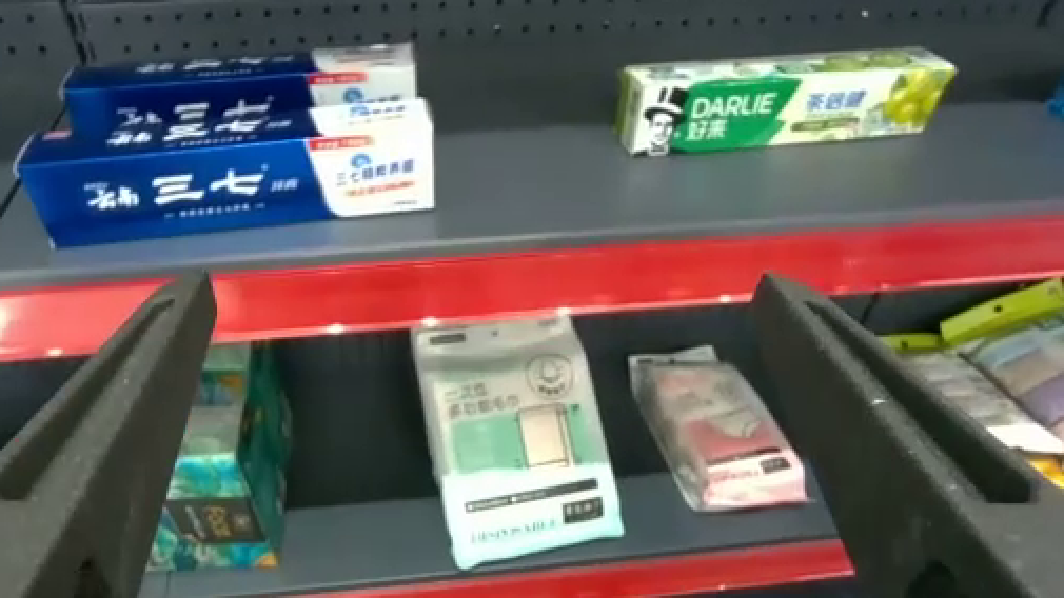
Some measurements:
Would the green box at (791, 104) be on the right or left hand side of a person facing the camera head-on?
left
Would cropping away the left half of the photo leave the blue boxes at (228, 173) in it?
no
Suppose I mirror this picture across its horizontal axis. Would the blue boxes at (228, 173) then appear on the left or right?
left
Moving the green box at (791, 104) away from the photo's centre by pushing: which side is the pusher on, left or right?
left
